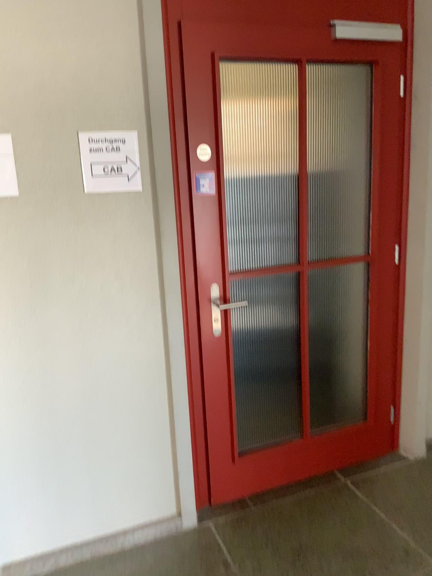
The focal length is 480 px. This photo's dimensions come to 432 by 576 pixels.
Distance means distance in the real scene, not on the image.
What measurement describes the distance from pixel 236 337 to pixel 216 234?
0.49 meters

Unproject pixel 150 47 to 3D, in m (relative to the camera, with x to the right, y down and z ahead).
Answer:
(-0.23, -0.84, 1.72)

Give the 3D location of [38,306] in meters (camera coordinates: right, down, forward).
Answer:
(-0.66, 0.09, 1.78)

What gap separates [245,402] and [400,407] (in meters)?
0.92

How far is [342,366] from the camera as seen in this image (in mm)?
2693

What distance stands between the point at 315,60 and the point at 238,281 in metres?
1.00

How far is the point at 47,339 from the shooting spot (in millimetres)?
1813

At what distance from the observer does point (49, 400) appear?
6.11 feet

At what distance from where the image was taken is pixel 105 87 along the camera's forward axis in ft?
5.64

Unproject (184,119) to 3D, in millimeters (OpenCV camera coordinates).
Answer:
(-121, -646, 1904)

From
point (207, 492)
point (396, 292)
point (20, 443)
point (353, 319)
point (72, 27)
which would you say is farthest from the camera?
point (353, 319)

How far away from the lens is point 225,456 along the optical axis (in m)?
2.26

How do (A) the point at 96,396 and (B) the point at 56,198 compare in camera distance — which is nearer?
(B) the point at 56,198

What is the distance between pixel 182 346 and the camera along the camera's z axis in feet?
6.79

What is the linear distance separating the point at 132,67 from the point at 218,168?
497 millimetres

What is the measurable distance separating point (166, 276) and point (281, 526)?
3.97ft

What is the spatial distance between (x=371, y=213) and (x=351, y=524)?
146 cm

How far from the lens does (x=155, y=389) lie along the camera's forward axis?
2016 millimetres

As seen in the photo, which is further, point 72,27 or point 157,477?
point 157,477

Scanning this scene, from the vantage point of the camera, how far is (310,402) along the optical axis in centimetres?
238

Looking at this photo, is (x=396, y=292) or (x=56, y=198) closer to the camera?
(x=56, y=198)

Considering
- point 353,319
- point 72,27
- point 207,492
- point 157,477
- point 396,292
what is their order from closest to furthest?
point 72,27
point 157,477
point 207,492
point 396,292
point 353,319

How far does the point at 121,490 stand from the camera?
205cm
